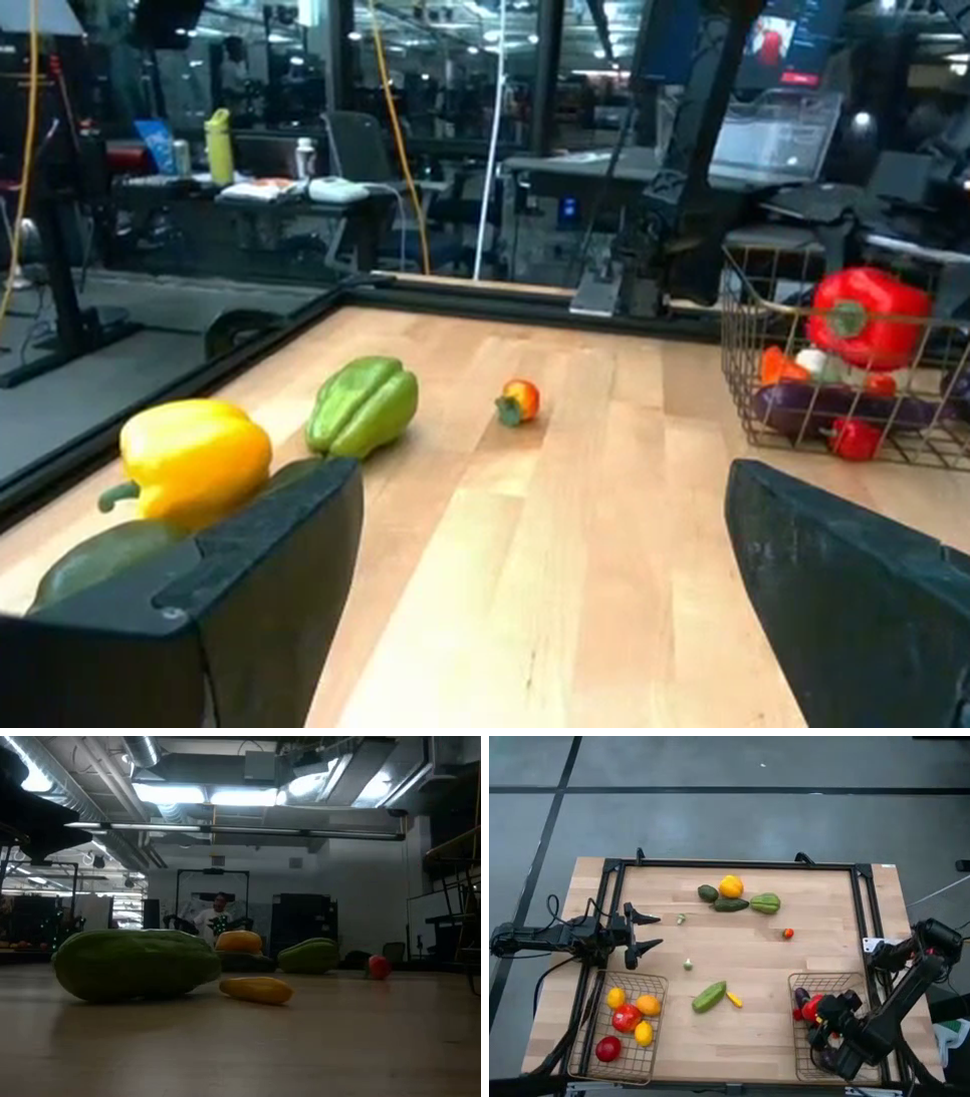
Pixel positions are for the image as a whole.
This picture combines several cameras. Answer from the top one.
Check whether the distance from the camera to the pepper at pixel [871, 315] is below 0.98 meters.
yes
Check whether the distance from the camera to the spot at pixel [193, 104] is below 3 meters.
no
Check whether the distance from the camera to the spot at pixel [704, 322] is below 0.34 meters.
no
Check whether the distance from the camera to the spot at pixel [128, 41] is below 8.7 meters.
yes
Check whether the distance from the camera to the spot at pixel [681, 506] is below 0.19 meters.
no
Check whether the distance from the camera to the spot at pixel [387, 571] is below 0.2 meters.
no
